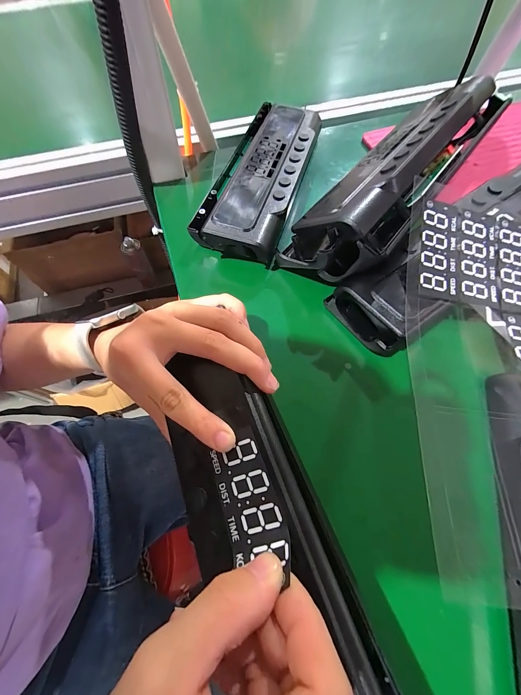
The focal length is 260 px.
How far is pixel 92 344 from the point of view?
0.679 ft

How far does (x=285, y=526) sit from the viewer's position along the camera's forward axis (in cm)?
13.1

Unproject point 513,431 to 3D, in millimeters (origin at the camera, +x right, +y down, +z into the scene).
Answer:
(159, 53, 181)

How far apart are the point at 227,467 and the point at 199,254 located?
20.5cm

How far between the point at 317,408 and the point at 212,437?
8.8 centimetres

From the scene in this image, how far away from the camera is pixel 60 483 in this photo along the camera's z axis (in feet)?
0.94

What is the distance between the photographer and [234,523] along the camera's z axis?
0.14 meters

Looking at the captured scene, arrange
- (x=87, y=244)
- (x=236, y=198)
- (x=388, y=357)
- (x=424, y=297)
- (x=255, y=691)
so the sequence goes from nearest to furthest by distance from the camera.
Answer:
(x=255, y=691) → (x=424, y=297) → (x=388, y=357) → (x=236, y=198) → (x=87, y=244)

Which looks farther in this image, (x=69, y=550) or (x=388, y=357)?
(x=69, y=550)

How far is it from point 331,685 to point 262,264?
10.29 inches

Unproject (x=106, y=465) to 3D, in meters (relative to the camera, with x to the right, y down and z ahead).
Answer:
(-0.213, 0.162, 0.346)

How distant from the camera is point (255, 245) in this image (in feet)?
0.77

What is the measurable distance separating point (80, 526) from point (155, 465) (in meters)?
0.10

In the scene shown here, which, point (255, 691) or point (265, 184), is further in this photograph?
point (265, 184)

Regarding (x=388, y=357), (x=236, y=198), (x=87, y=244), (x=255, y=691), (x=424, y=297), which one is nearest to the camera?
(x=255, y=691)

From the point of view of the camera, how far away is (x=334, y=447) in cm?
19.1

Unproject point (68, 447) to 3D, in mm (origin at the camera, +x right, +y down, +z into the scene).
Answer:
(-261, 135, 336)

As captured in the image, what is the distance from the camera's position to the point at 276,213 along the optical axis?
252 mm

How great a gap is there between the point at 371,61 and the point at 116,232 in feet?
3.23

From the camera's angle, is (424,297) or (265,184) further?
(265,184)

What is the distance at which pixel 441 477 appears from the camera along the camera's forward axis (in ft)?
0.65

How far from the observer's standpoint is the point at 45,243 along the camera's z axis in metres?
0.82

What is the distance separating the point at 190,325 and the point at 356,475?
15.1cm
